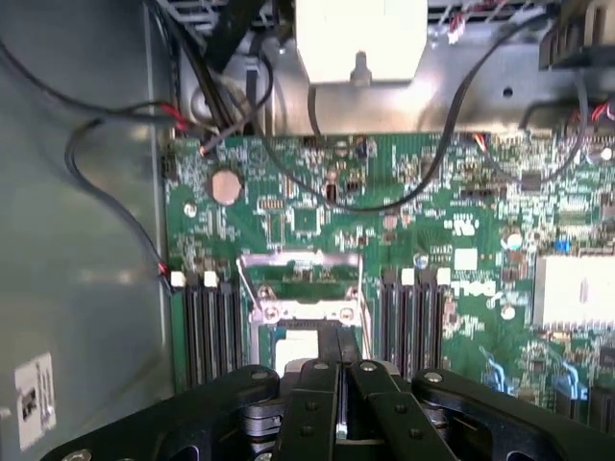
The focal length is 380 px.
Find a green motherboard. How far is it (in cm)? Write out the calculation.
Position in the image: (438, 280)
Edge pixels: (174, 277), (602, 277)
Size in the image = 602 - 174 = 428 px
True size ≈ 25.1 cm
Depth = focal length * true size / size in the image = 380 * 25.1 / 428 = 22.3 cm
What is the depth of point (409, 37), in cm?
14.0
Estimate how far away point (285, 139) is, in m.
0.230
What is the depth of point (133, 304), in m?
0.209
